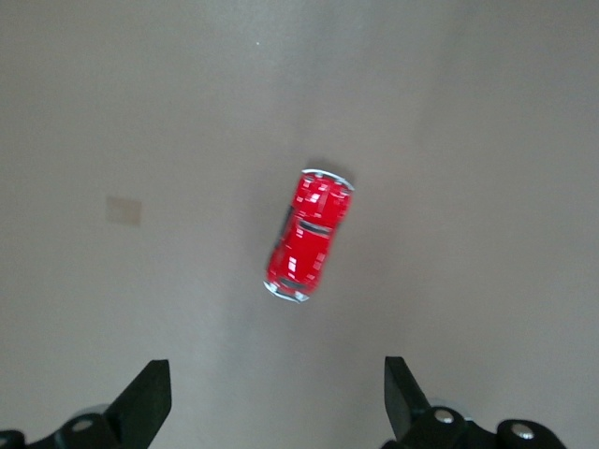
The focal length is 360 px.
Estimate the camera's range to the red beetle toy.
Answer:
approximately 28.8 cm
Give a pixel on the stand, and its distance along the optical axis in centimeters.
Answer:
not in the image
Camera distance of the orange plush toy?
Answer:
no orange plush toy in this image
